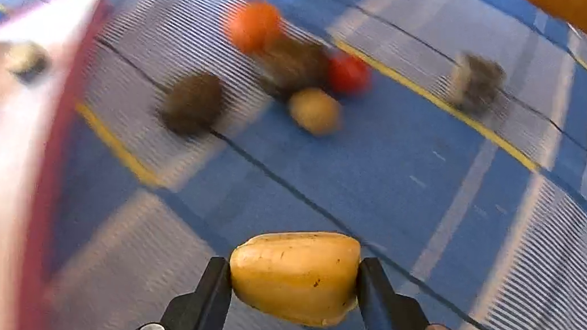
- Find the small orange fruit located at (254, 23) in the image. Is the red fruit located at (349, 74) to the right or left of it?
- right
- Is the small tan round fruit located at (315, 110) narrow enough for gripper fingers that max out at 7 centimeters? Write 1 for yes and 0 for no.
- 1
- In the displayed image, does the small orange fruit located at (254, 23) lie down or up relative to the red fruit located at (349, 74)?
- up
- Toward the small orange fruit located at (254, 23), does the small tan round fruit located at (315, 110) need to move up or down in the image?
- up
